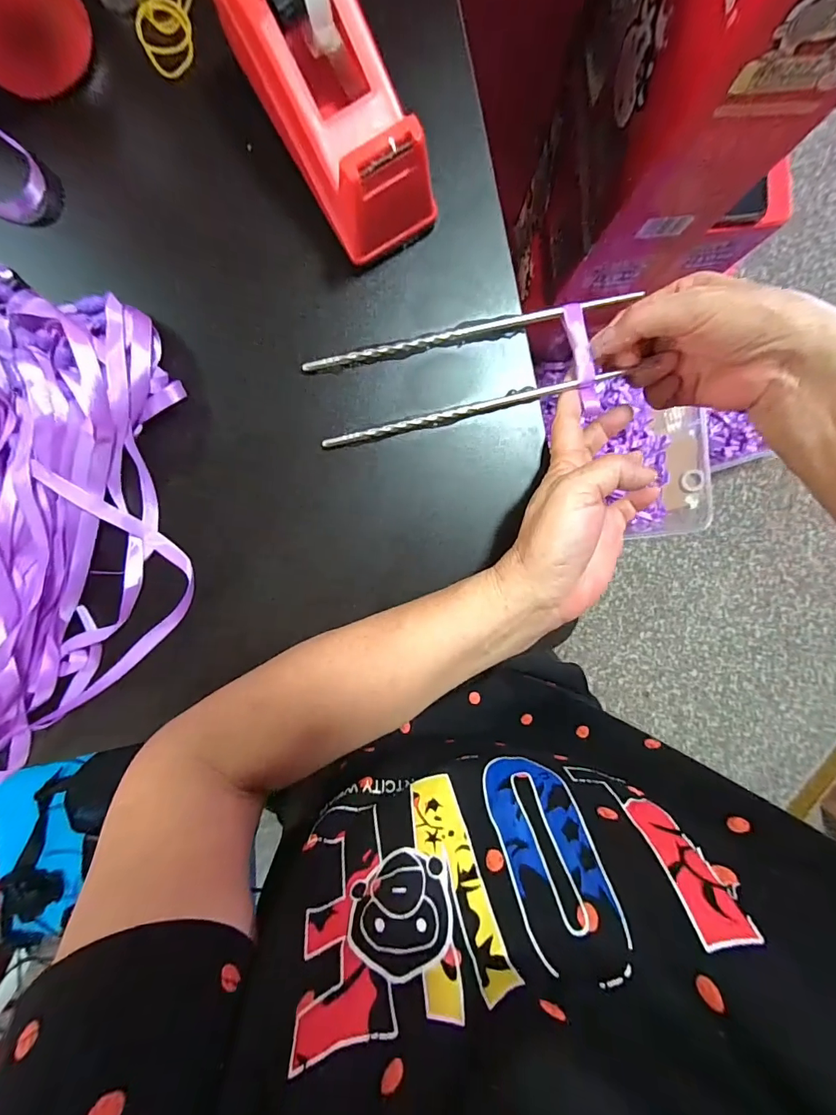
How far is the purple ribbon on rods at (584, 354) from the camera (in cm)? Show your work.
Endpoints: (569, 304), (593, 417)
True size: about 7.5 cm
Apparent size = sqrt((593 - 569)^2 + (417 - 304)^2) = 116 px
Focal length: about 450 px
Depth = focal length * true size / apparent size = 450 * 7.5 / 116 = 29.1 cm
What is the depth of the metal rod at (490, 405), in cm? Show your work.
Endpoints: (322, 447), (623, 375)
True size: about 20.2 cm
Apparent size = sqrt((623 - 322)^2 + (447 - 375)^2) = 309 px
Depth = focal length * true size / apparent size = 450 * 20.2 / 309 = 29.4 cm
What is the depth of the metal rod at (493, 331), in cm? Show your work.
Endpoints: (301, 370), (644, 294)
True size: about 22.6 cm
Apparent size = sqrt((644 - 301)^2 + (370 - 294)^2) = 351 px
Depth = focal length * true size / apparent size = 450 * 22.6 / 351 = 29.0 cm
